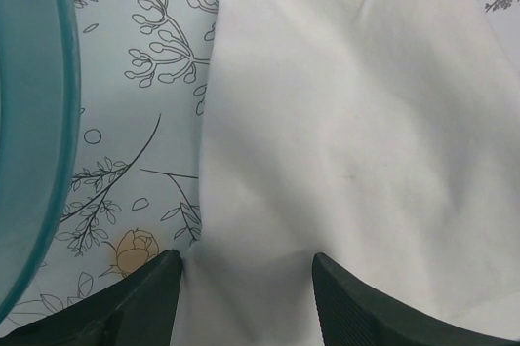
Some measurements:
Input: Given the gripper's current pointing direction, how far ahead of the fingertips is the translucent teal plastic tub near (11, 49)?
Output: Still 1.9 inches.
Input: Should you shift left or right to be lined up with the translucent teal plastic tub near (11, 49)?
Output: Easy: left.
